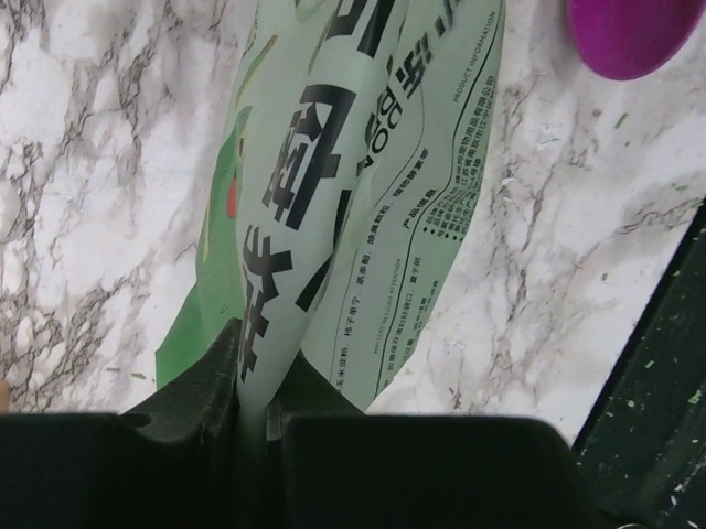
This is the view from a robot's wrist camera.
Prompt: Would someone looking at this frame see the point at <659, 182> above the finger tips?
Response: Yes.

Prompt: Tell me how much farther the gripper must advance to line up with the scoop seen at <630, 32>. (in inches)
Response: 5.1 inches.

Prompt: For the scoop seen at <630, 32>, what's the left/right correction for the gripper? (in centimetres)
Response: 15.9 centimetres right.

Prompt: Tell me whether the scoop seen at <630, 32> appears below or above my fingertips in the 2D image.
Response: Above.

